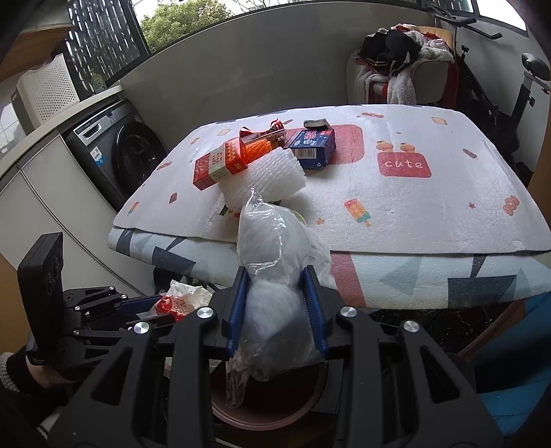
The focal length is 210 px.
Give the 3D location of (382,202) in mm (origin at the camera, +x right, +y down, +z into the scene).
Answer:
(148, -26, 268)

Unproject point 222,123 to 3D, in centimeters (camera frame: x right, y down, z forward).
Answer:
(-19.9, -36.4, 72.0)

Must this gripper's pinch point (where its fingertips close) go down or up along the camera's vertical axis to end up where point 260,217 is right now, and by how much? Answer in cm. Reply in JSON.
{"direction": "up", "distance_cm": 3.8}

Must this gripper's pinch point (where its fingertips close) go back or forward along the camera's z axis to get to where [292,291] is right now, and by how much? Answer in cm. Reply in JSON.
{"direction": "back", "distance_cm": 2.9}

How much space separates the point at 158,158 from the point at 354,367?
54.27 inches

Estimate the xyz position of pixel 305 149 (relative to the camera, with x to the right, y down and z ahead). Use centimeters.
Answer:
(5.0, -12.1, 34.6)

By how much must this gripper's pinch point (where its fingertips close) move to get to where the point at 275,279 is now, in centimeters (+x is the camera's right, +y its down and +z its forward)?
(-0.1, -0.7, -2.7)

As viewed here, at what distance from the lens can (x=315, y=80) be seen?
44.32 inches

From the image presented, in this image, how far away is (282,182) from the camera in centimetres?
28.3

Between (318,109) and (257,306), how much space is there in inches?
24.88

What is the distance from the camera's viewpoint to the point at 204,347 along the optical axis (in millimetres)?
63

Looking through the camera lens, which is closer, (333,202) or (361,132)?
(333,202)

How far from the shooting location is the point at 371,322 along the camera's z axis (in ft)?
0.223

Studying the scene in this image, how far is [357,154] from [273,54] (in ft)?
3.511

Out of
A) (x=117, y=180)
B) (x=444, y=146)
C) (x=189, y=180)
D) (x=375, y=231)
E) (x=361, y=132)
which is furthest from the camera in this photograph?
(x=117, y=180)

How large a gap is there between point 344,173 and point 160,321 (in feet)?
1.082

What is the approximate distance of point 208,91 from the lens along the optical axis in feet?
3.516

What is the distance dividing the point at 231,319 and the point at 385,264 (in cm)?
19.5

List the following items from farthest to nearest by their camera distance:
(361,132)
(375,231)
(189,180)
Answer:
(189,180) > (361,132) > (375,231)

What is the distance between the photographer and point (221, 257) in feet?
0.954

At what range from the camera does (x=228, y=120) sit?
1.235m

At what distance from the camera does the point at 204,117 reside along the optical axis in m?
1.188

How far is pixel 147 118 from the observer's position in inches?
41.99

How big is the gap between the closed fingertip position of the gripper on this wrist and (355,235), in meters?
0.153

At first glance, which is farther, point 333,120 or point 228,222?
point 333,120

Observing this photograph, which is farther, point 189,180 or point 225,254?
point 189,180

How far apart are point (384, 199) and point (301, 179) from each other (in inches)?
4.83
